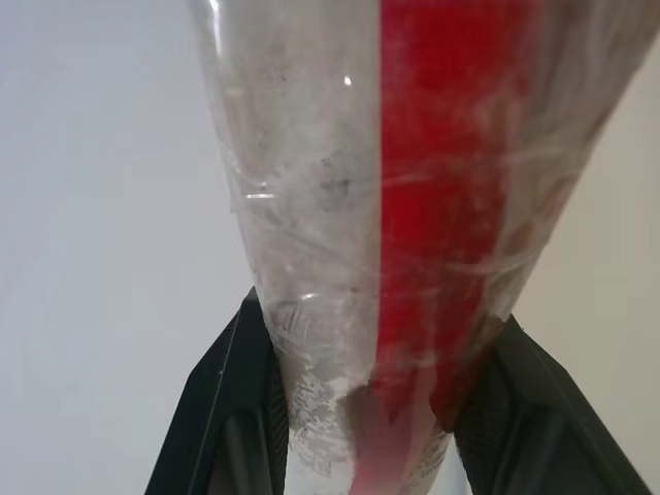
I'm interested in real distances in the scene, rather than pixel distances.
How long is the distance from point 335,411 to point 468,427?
0.024 metres

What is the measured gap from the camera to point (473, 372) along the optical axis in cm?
6.8

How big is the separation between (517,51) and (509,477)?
6.5 cm

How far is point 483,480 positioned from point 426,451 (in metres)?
0.014

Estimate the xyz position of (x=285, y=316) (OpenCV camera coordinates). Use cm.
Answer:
(-0.7, 1.1, 6.5)

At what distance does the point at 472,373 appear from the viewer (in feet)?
0.223

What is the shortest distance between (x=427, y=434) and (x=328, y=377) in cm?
2.5

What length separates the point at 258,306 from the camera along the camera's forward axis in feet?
0.243

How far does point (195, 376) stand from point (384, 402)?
0.101 feet

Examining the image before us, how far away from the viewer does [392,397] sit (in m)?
0.066

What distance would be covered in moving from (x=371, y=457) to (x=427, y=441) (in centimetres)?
1.1

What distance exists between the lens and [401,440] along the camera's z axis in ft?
0.243

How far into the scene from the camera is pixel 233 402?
61mm

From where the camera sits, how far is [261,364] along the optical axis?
0.212ft

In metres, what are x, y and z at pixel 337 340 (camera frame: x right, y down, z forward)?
(0.001, 0.014, 0.062)

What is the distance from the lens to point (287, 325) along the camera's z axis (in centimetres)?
6.5

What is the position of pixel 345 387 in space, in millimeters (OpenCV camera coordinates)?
(3, 22, 66)

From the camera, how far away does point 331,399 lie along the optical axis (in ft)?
0.224
